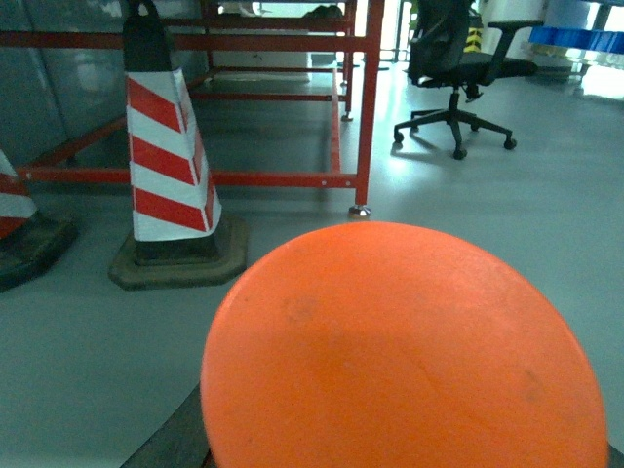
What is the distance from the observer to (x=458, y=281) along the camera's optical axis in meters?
0.082

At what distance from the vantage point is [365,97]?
3.839ft

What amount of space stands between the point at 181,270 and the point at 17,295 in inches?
16.32

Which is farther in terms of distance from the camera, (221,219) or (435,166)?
(435,166)

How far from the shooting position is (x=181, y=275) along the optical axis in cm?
103.4

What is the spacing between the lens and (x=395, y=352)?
0.233 feet

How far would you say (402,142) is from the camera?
7.082 feet

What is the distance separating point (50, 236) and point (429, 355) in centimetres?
133.2

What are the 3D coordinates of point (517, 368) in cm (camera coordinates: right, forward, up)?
(3.5, 6.9, -2.2)

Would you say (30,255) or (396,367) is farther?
(30,255)

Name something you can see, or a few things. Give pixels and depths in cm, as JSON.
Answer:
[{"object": "capacitor", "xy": [406, 351], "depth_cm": 7.1}]

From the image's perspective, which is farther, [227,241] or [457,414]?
[227,241]

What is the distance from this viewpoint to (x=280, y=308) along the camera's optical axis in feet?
0.263

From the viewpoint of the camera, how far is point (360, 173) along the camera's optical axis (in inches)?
51.36

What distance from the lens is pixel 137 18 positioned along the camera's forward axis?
2.846ft

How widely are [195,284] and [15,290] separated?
46.7 centimetres

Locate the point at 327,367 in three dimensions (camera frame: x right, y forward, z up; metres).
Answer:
(0.001, 0.070, -0.022)

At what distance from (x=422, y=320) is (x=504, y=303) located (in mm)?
18
